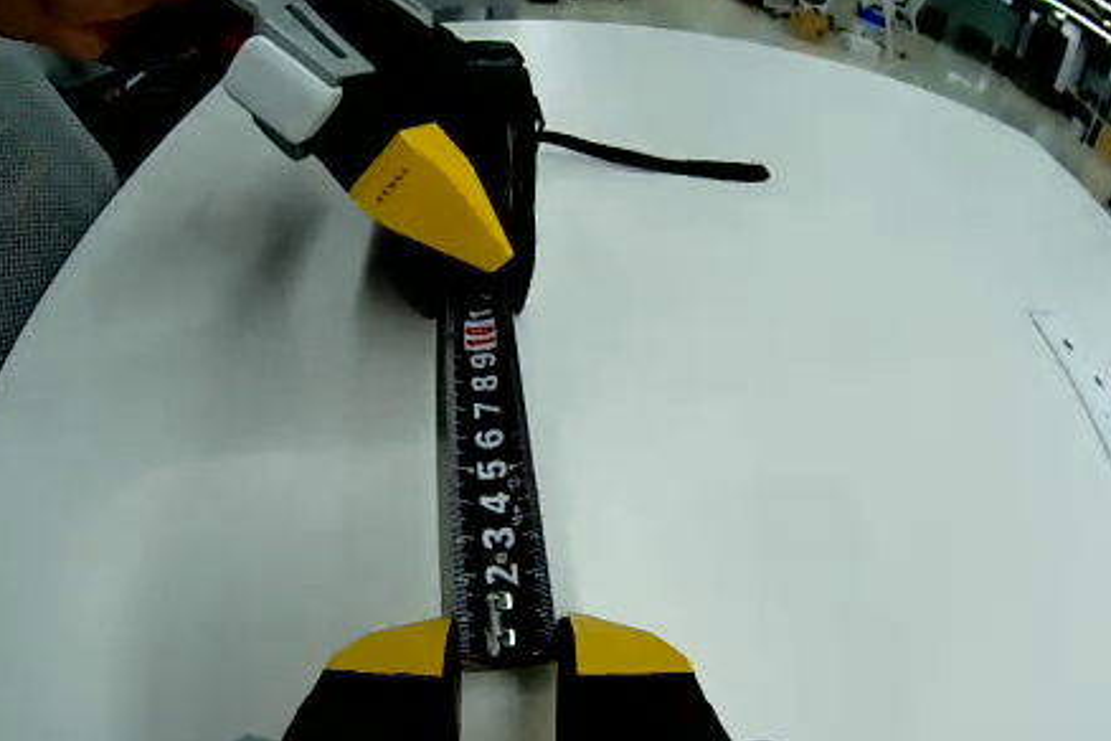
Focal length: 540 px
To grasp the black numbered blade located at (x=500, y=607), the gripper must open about 0.023 m.
